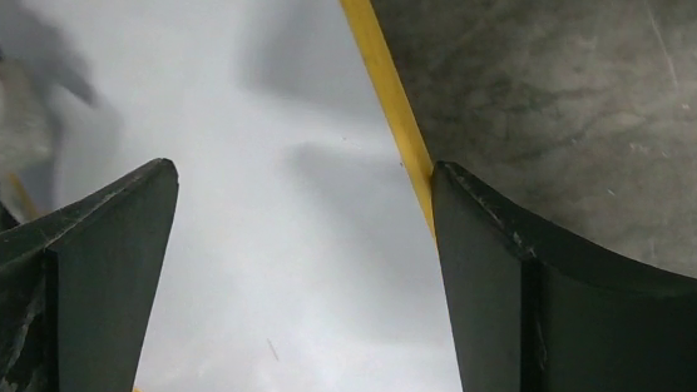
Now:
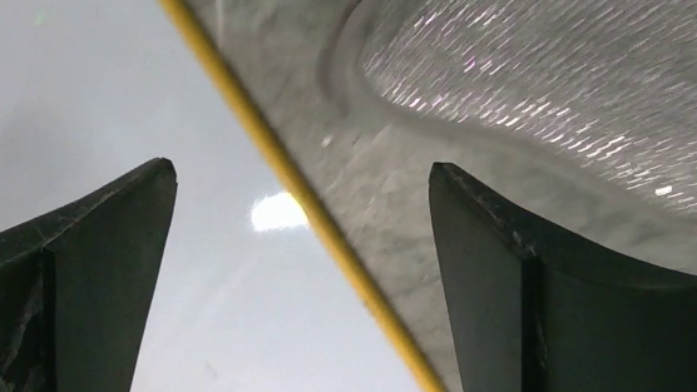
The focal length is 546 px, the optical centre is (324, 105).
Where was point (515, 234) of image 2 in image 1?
on the gripper
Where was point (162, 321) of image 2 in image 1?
[246, 195]
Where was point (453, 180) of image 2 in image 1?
on the gripper
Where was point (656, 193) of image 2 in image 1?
out of view
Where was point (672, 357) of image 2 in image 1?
on the gripper
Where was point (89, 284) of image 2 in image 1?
on the gripper
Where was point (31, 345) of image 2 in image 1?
on the gripper
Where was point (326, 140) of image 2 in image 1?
out of view
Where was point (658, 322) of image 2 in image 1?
on the gripper
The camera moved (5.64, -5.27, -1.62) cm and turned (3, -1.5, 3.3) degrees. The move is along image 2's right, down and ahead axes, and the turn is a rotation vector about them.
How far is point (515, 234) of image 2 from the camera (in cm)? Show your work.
Same point in image 1: it moves with the camera, so can't triangulate
Depth: about 9.1 cm
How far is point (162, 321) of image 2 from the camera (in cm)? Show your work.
Same point in image 1: (246, 195)
Lens distortion: small
With the camera's turn undone = (246, 195) rotated by (-3, 1.5, -3.3) degrees = (266, 228)
Disparity in x = 266 - 162 = 104 px
Pixels from centre = 266 - 324 = -58 px
Depth = (focal length * move right - pixels from centre * move ahead) / disparity = (546 * 5.64 - (-58) * (-1.62)) / 104 = (3079.44 - 93.96) / 104 = 2985.48 / 104 = 28.7 cm
